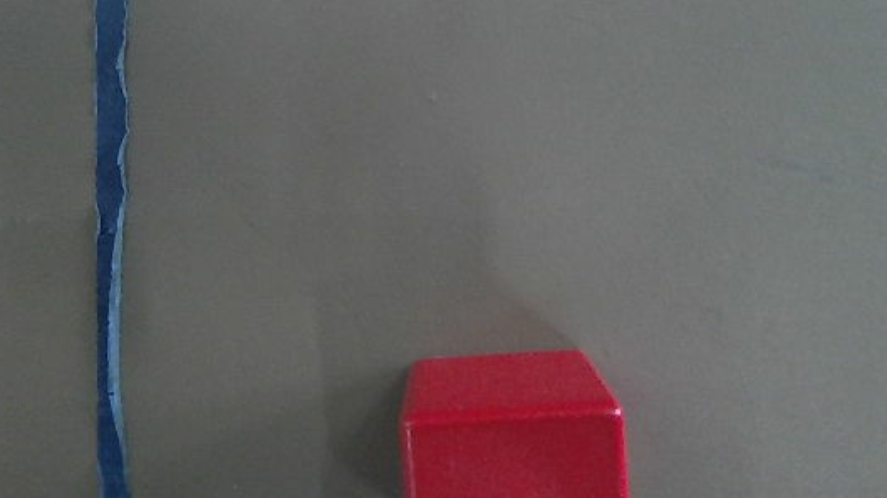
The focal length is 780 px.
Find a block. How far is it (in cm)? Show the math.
Position in the image: (517, 460)
Endpoints: (405, 473), (628, 462)
Apparent size = √((628 - 405)² + (473 - 462)²) = 223 px
Real size ≈ 4.8 cm
Depth = focal length · real size / apparent size = 780 · 4.8 / 223 = 16.8 cm
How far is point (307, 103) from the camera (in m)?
0.219
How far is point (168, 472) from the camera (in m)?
0.223
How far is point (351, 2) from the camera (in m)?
0.218
